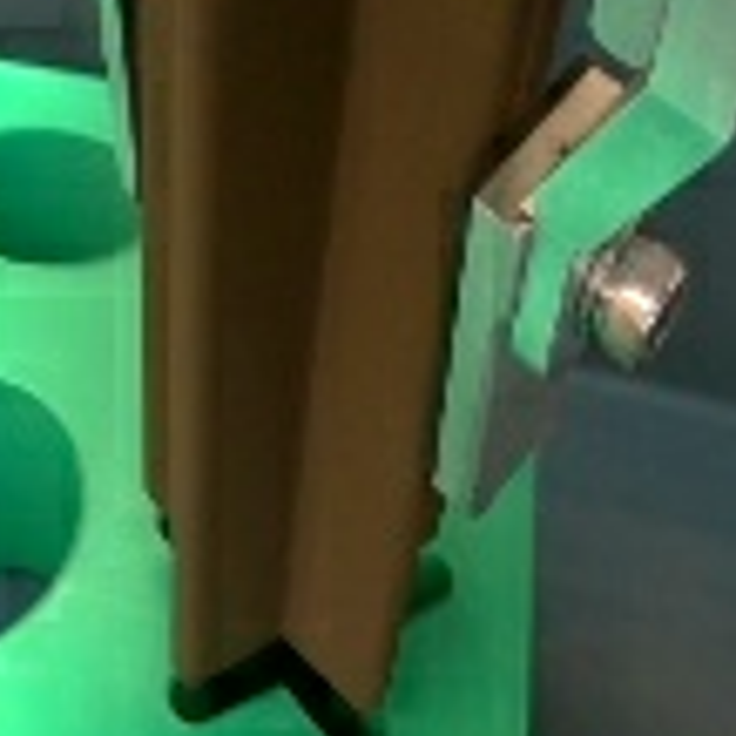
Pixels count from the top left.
depth at the point at (307, 178) (m): 0.127
line length the point at (536, 293) to the point at (307, 178) (m): 0.029
dist the point at (286, 246) to the point at (611, 698) (m): 0.156
the point at (266, 651) observed depth (m): 0.187
depth reading for the point at (611, 698) (m): 0.253
